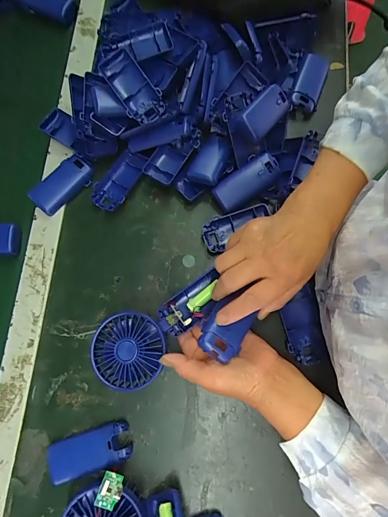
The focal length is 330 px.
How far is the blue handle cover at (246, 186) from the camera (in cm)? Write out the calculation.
Edges: (218, 203), (277, 161)
Physical span ~ 10.0 cm
Apparent span = sqrt((277 - 218)**2 + (203 - 161)**2) = 72 px
Depth = focal length * physical span / apparent span = 330 * 10.0 / 72 = 45.8 cm
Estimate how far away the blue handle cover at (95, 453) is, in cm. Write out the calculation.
Edges: (49, 473), (132, 444)
Physical span ~ 10.3 cm
Apparent span = sqrt((132 - 49)**2 + (473 - 444)**2) = 88 px
Depth = focal length * physical span / apparent span = 330 * 10.3 / 88 = 38.6 cm
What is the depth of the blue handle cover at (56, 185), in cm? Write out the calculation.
Edges: (37, 207), (87, 162)
Physical span ~ 9.6 cm
Apparent span = sqrt((87 - 37)**2 + (207 - 162)**2) = 67 px
Depth = focal length * physical span / apparent span = 330 * 9.6 / 67 = 47.3 cm
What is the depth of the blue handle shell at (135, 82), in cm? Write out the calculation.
Edges: (110, 54), (155, 120)
Physical span ~ 10.3 cm
Apparent span = sqrt((155 - 110)**2 + (120 - 54)**2) = 80 px
Depth = focal length * physical span / apparent span = 330 * 10.3 / 80 = 42.5 cm
